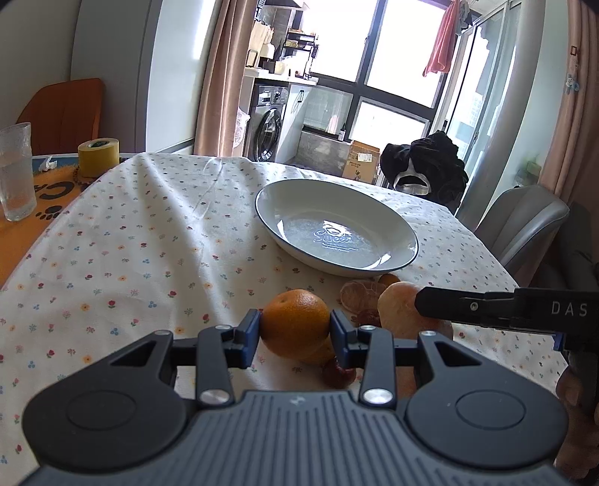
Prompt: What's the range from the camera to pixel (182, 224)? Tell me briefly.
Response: The camera is 28.8 centimetres from pixel (182, 224).

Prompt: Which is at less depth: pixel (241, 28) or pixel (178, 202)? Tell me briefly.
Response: Pixel (178, 202) is nearer the lens.

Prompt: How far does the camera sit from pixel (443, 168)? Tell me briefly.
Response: Close to 112.0 centimetres.

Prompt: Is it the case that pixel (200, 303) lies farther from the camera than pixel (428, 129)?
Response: No.

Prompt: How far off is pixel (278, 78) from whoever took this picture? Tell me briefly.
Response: That's 161.8 centimetres.

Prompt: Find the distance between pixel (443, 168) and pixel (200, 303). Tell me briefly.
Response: Somewhere around 125.5 centimetres.

